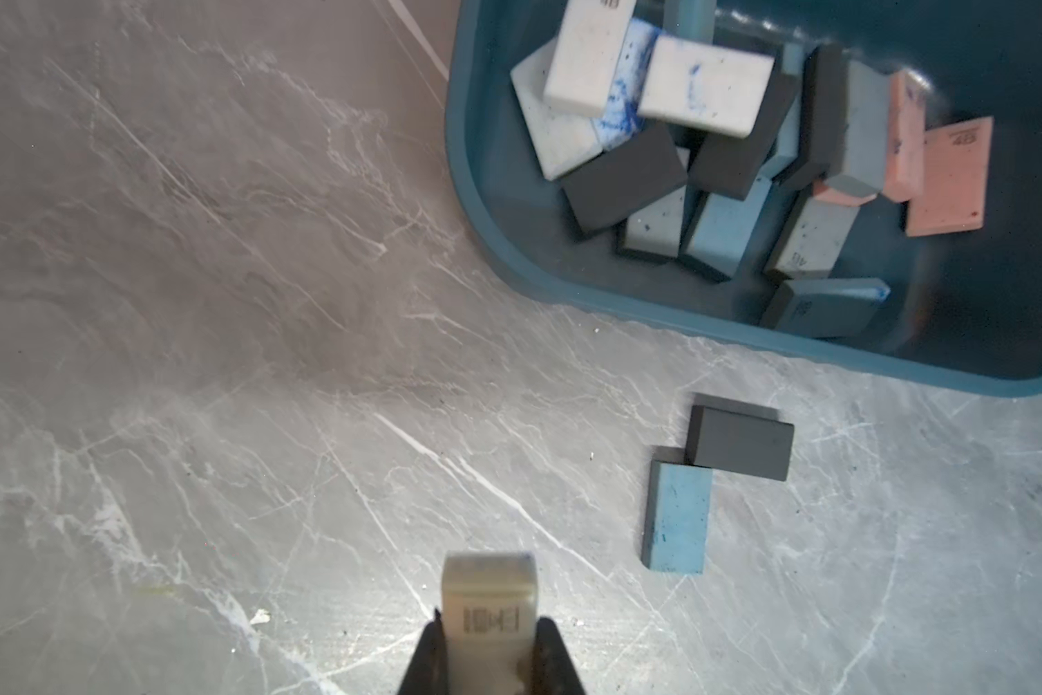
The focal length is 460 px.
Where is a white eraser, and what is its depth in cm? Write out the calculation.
Location: (707, 82)
Edges: (647, 74), (762, 98)
Apparent size = √((762 - 647)² + (98 - 74)²) = 117 px
True size ≈ 4.5 cm
Depth = focal length × true size / apparent size = 460 × 4.5 / 117 = 17.7 cm
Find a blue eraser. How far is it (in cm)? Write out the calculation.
Location: (680, 485)
Edges: (646, 515), (707, 521)
Apparent size = √((707 - 646)² + (521 - 515)²) = 61 px
True size ≈ 2.8 cm
Depth = focal length × true size / apparent size = 460 × 2.8 / 61 = 21.1 cm
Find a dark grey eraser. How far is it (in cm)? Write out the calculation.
Location: (638, 171)
Edges: (610, 151), (641, 207)
Apparent size = √((641 - 610)² + (207 - 151)²) = 64 px
True size ≈ 2.5 cm
Depth = focal length × true size / apparent size = 460 × 2.5 / 64 = 18.0 cm
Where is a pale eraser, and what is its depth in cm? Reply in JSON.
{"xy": [564, 137], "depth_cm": 18.9}
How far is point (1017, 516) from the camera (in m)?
0.231
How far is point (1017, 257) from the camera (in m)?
0.192
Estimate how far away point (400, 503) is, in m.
0.199
